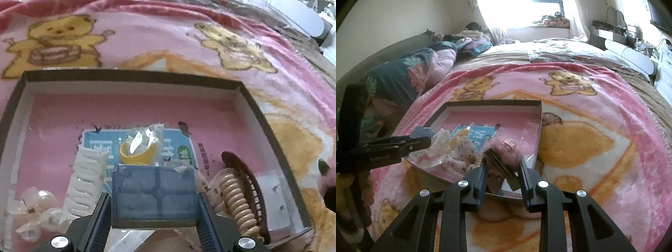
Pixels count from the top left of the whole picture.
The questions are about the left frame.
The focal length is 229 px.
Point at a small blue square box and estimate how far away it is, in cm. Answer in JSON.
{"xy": [154, 196], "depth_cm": 10.4}
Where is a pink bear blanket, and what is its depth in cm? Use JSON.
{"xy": [152, 31], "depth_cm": 42.4}
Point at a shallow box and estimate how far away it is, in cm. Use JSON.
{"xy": [256, 109], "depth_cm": 28.3}
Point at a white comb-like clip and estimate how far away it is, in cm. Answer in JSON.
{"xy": [87, 181], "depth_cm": 17.2}
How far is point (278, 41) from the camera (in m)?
0.59
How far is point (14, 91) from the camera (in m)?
0.22
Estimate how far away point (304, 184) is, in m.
0.26
